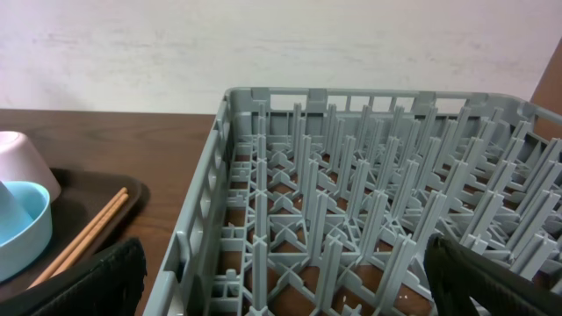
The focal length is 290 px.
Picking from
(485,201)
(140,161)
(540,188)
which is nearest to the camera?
(485,201)

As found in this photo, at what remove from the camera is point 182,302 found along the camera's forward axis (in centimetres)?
17.8

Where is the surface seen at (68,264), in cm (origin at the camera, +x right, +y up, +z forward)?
(-20.2, -10.4, 27.1)

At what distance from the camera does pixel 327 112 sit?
0.465 m

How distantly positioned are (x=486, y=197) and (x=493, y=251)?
0.182 ft

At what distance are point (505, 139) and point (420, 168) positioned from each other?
20.2 centimetres

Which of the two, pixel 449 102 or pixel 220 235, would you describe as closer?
pixel 220 235

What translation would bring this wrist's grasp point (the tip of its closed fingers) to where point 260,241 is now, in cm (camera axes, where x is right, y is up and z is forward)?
(-1.2, -2.4, 10.4)

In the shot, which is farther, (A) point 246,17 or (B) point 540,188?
(A) point 246,17

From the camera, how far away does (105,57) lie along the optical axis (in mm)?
547

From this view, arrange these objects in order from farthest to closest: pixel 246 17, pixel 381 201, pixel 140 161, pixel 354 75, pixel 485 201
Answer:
pixel 354 75
pixel 246 17
pixel 140 161
pixel 485 201
pixel 381 201

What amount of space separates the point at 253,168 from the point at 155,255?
18.1 centimetres

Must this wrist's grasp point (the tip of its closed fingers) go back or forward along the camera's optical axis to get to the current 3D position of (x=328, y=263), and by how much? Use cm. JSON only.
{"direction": "forward", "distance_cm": 12.6}

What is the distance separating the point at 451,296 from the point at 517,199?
39.8 cm

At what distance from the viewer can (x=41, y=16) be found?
51.0cm

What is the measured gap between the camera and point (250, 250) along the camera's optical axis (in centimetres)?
28.3

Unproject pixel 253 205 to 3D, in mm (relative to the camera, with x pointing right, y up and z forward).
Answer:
(-30, -59, 344)

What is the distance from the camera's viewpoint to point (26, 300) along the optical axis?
0.062 meters

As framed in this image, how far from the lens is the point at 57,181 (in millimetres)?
385

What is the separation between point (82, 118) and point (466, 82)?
2.565ft

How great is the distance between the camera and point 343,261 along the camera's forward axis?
0.275 m

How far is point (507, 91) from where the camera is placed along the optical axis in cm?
58.6

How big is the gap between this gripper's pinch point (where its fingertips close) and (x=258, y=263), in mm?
122

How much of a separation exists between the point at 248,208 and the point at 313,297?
0.128 meters

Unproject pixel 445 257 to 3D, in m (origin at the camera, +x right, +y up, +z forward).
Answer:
(0.047, -0.028, 0.079)

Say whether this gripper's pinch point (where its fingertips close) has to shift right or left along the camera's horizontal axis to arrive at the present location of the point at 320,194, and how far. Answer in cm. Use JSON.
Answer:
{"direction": "right", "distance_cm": 3.8}

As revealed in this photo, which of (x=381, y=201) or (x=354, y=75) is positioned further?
(x=354, y=75)
